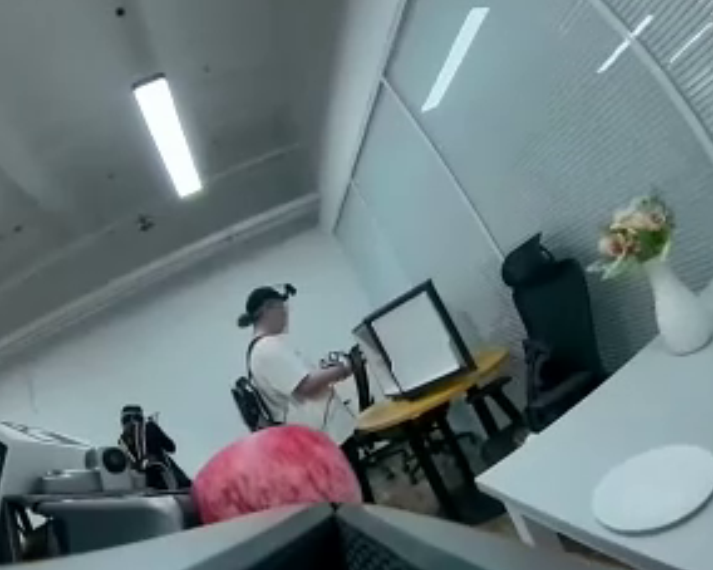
Checking: how far is pixel (154, 8) from pixel (294, 116)? I need it in m. Number only.
1.66
Checking: how far is pixel (252, 74) from pixel (182, 114)? I need it in m. Number only.
0.73
Checking: how far is pixel (679, 159) from pixel (500, 79)? I need it in m. Number only.
0.77
Which one's further back, pixel (38, 510) or pixel (182, 114)?
pixel (182, 114)
How much extra distance from the camera does pixel (252, 74) have compared with pixel (154, 8)? I need it in m. Number only.
0.96
